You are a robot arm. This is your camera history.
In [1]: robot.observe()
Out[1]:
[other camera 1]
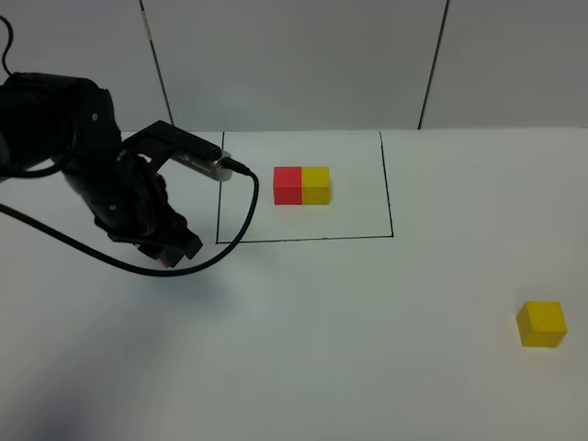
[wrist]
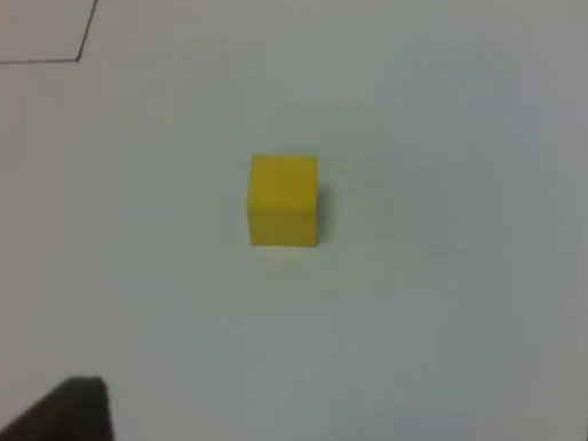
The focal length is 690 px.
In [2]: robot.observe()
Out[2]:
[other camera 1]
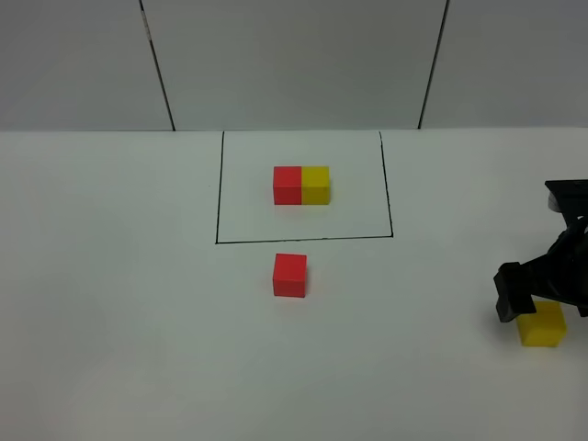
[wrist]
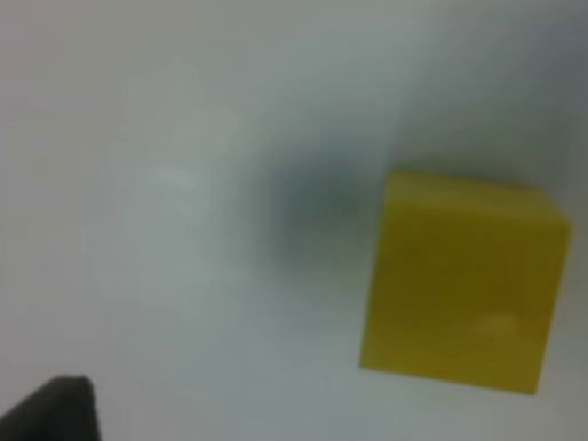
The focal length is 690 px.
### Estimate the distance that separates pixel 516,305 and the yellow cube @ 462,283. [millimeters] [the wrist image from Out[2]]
12 mm

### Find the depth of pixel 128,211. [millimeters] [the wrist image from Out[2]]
183 mm

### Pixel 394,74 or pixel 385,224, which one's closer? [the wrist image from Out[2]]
Pixel 385,224

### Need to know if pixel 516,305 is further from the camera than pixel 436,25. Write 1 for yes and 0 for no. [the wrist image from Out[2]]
0

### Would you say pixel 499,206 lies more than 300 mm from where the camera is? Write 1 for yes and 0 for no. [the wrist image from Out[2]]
0

